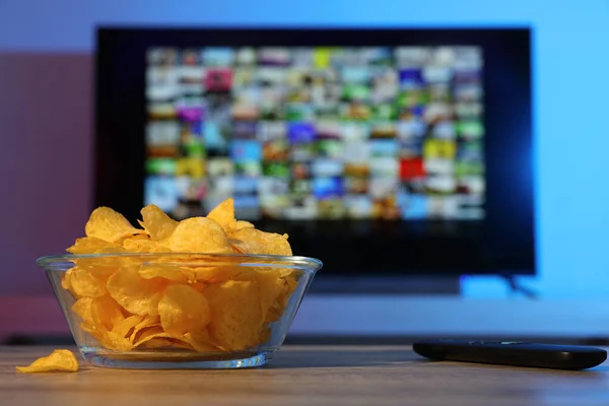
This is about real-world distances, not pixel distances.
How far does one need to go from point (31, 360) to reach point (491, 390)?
43cm

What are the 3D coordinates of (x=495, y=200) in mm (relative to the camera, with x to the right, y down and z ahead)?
(529, -7, 2420)

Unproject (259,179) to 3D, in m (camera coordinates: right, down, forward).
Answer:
(-0.12, -0.07, 2.41)

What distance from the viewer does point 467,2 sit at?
2.72 metres

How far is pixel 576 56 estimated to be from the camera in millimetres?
2719

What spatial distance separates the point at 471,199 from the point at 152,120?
92 centimetres

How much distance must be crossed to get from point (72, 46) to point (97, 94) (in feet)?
1.16

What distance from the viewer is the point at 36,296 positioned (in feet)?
7.45

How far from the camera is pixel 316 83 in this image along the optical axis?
7.97ft

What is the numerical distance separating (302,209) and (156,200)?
0.41 meters

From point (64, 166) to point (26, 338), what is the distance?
0.56m

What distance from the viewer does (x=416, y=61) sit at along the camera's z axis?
243cm

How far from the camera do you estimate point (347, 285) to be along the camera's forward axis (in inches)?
98.7

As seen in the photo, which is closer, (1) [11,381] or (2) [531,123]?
(1) [11,381]

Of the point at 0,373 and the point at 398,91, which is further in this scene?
the point at 398,91

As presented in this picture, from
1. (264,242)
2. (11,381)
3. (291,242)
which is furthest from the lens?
(291,242)

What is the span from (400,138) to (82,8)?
110 centimetres

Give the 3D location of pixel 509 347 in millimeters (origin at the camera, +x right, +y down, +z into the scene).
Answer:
(170, 120, 726)

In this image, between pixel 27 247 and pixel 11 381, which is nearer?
pixel 11 381

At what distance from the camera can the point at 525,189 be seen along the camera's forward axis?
241 centimetres

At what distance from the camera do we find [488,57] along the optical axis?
8.04 ft

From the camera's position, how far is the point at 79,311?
2.23 ft

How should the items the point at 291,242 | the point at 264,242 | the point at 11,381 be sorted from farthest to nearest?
the point at 291,242, the point at 264,242, the point at 11,381
